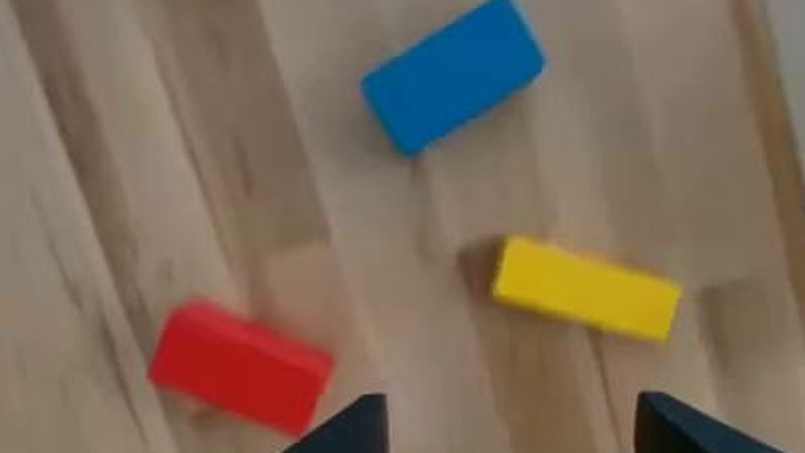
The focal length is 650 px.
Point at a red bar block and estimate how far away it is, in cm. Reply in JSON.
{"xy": [240, 367], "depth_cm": 23.4}
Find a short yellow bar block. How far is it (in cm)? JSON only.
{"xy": [586, 286], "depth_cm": 25.3}
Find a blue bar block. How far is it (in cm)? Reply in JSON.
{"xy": [451, 73], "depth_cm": 22.5}
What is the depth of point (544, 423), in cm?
27.3
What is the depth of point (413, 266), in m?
0.261
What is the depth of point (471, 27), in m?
0.223
